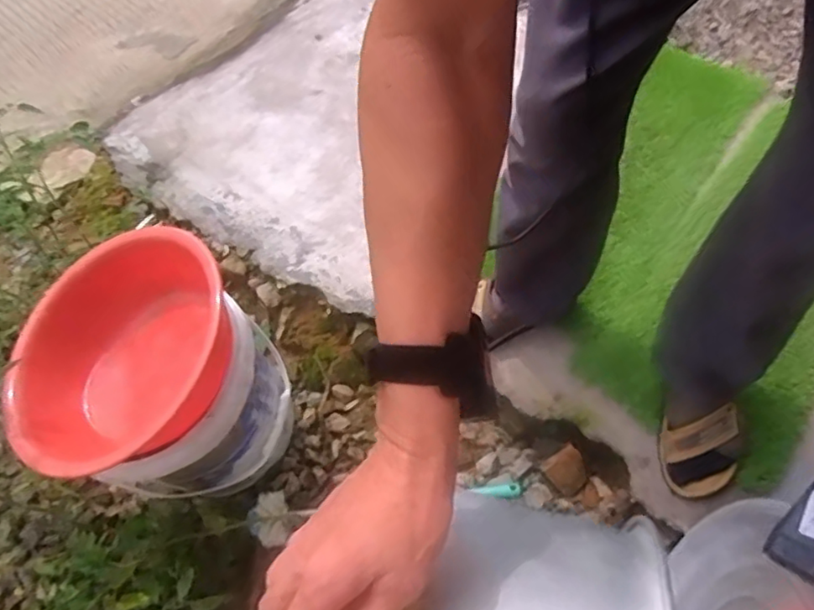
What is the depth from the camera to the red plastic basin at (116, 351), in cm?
80.7
